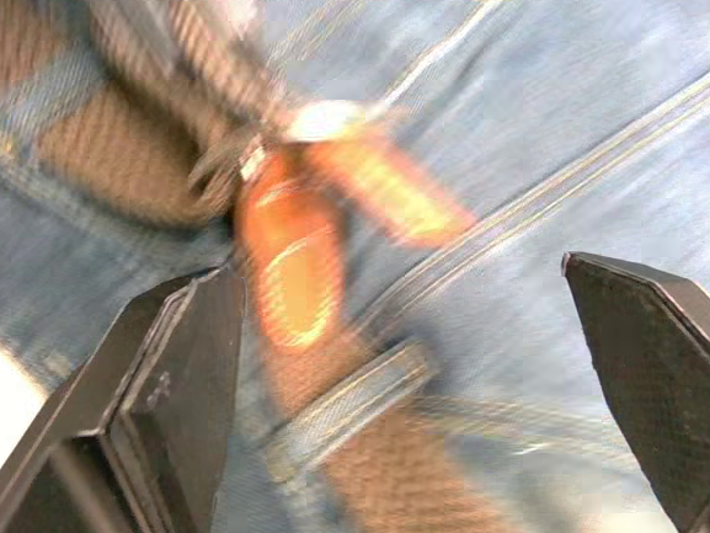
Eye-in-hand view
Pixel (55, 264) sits 135mm from the camera.
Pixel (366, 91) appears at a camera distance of 168mm.
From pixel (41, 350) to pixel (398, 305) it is 97mm.
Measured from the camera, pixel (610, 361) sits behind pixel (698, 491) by 21mm.
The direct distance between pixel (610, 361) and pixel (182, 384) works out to 73mm.
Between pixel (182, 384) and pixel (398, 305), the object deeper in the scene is pixel (398, 305).
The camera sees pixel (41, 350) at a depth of 131mm.
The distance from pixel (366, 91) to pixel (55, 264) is 110mm.
